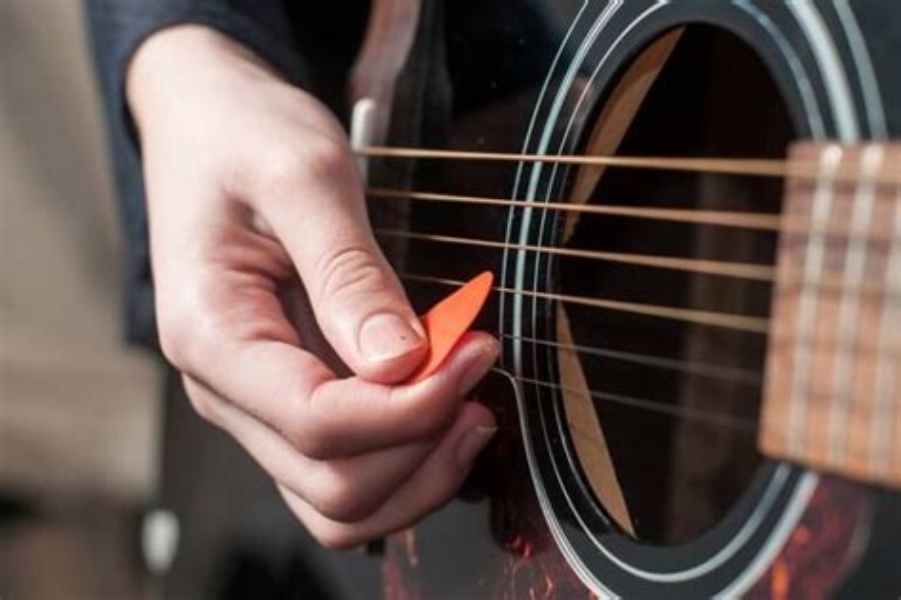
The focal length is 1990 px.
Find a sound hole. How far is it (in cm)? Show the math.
Location: (679, 354)
Endpoints: (652, 540), (709, 27)
Apparent size = √((709 − 652)² + (540 − 27)²) = 516 px
Physical size ≈ 11.1 cm
Depth = focal length × physical size ÷ apparent size = 1990 × 11.1 ÷ 516 = 42.8 cm
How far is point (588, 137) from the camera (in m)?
0.353
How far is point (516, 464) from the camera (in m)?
0.360
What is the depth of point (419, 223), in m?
0.392
